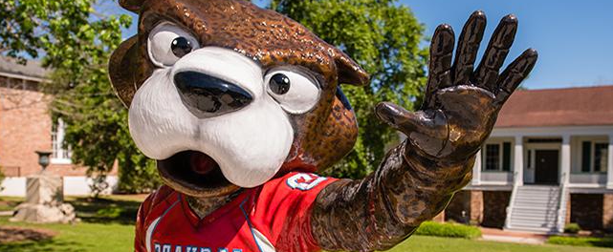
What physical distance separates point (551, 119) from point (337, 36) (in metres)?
12.0

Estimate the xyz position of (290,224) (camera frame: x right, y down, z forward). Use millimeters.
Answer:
(-58, 359, 2022)

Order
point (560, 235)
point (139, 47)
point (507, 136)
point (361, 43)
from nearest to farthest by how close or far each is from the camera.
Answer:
point (139, 47) → point (361, 43) → point (560, 235) → point (507, 136)

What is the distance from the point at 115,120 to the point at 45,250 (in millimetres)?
4731

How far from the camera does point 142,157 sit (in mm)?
13402

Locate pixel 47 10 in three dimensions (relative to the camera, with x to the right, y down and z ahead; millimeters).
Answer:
(-3009, -1350, 6711)

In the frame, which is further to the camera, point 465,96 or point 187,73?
point 187,73

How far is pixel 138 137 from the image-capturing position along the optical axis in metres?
1.86

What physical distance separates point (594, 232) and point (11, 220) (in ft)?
59.9

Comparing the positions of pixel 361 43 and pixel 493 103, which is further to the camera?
pixel 361 43

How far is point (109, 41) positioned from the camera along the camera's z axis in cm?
678

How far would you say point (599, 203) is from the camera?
19900 millimetres

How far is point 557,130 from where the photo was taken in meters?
20.1

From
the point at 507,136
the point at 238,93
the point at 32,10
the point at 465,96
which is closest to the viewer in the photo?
the point at 465,96

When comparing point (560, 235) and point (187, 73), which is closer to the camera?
point (187, 73)

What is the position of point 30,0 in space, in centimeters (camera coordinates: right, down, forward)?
(-300, -137, 629)

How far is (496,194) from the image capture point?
21.4m

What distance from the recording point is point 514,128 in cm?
2073

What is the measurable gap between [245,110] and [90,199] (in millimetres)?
24559

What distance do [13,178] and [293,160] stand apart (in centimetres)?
2528

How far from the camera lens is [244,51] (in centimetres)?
188

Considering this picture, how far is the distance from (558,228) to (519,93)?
333 inches

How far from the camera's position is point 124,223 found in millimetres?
15505
